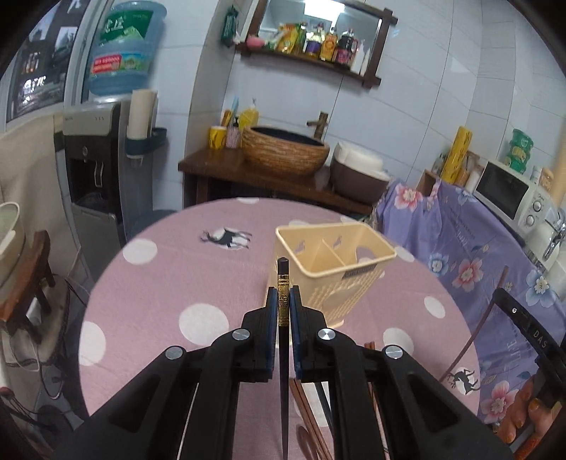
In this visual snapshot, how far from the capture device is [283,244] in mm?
204

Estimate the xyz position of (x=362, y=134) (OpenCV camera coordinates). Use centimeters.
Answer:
(44.6, -58.1, 107.0)

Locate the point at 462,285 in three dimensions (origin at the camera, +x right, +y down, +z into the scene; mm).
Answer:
(742, 199, 657)

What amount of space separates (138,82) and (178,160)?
1.294 ft

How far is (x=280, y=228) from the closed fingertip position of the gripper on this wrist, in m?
0.10

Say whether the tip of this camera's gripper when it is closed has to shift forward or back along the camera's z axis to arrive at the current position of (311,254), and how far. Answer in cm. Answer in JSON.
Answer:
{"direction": "forward", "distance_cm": 13.9}

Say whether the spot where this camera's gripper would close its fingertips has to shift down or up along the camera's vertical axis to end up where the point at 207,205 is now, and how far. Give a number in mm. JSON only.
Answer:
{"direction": "up", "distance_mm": 116}

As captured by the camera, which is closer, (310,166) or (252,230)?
(252,230)

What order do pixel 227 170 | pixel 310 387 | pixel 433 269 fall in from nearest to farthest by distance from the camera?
pixel 310 387 → pixel 227 170 → pixel 433 269

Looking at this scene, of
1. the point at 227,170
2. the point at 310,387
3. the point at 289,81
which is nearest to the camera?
the point at 310,387

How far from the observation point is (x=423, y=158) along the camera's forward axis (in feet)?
3.62

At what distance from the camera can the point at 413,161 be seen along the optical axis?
1123 mm

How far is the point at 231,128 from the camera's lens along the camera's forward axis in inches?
37.69

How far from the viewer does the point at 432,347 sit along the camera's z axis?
30.5 cm

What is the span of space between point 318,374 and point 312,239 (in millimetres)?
200

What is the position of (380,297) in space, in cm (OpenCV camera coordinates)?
(19.7, 12.3, 39.8)

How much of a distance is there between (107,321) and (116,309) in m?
0.03

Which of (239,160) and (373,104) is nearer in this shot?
(239,160)

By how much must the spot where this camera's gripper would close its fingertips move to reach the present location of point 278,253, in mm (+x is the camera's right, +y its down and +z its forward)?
(-5, -19, 90)

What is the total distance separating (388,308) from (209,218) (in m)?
0.43

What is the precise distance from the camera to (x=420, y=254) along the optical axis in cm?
78.9

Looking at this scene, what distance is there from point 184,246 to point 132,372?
25.6 cm

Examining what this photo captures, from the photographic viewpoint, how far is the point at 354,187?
2.480 ft

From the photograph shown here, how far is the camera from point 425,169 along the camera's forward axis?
3.744 feet

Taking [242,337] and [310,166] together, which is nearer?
[242,337]

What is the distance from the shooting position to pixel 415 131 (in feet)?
3.33

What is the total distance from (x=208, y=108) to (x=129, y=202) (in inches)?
21.81
